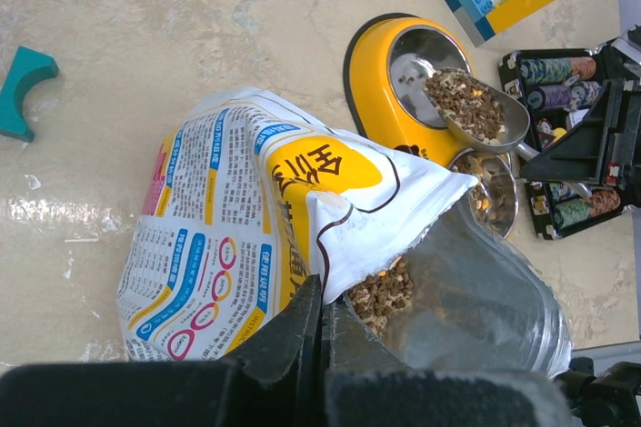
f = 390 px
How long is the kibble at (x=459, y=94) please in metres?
0.111 meters
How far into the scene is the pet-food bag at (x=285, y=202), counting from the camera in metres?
0.164 meters
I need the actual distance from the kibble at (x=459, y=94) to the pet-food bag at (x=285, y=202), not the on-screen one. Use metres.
0.381 meters
